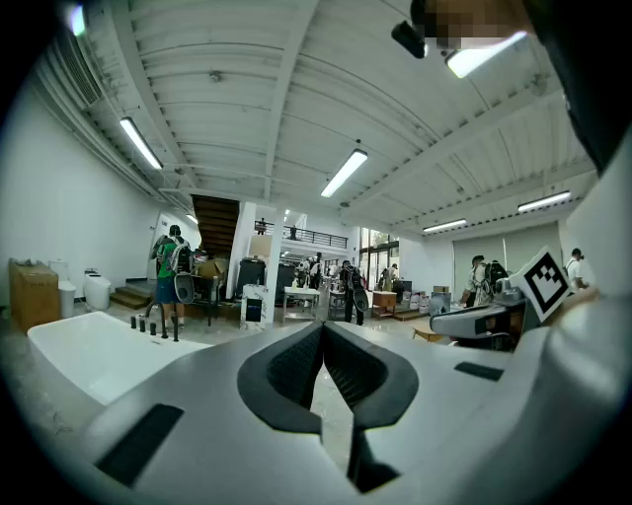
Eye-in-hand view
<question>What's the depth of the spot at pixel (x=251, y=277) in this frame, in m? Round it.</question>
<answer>3.18 m</answer>
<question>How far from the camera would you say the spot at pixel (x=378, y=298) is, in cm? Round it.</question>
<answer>406 cm</answer>
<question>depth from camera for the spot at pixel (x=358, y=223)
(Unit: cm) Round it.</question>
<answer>412 cm</answer>
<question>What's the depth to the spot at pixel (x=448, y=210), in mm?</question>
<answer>2840 mm</answer>
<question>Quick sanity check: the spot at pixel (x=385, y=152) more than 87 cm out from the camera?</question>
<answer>Yes</answer>
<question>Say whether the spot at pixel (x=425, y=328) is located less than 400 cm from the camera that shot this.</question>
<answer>Yes</answer>
